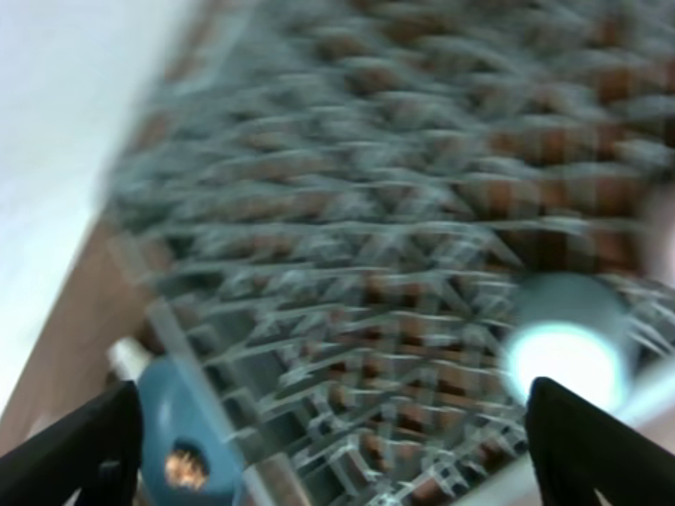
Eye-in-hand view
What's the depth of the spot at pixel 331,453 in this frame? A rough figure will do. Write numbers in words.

forty-four centimetres

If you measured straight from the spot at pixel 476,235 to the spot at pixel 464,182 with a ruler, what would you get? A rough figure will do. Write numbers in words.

four centimetres

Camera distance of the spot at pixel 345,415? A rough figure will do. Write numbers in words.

forty-four centimetres

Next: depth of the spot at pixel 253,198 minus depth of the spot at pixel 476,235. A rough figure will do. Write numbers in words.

fourteen centimetres

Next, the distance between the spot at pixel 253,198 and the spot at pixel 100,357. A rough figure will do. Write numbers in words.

forty-two centimetres

